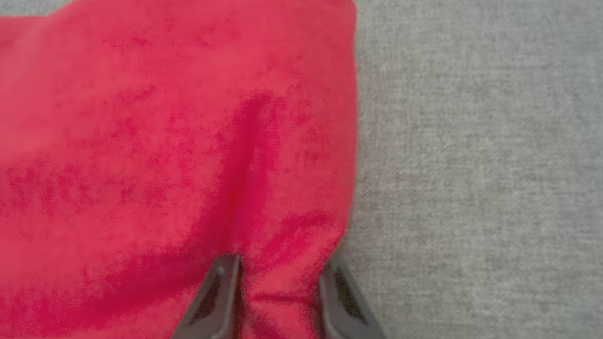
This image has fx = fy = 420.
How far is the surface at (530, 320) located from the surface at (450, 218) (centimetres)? 2.8 centimetres.
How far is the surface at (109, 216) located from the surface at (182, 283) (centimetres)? 2.4 centimetres.
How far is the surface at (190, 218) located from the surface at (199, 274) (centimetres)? 1.4 centimetres.
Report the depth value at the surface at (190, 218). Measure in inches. 3.8 inches.
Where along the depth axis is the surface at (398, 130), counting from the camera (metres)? 0.113 metres.
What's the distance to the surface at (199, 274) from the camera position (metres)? 0.097 metres.
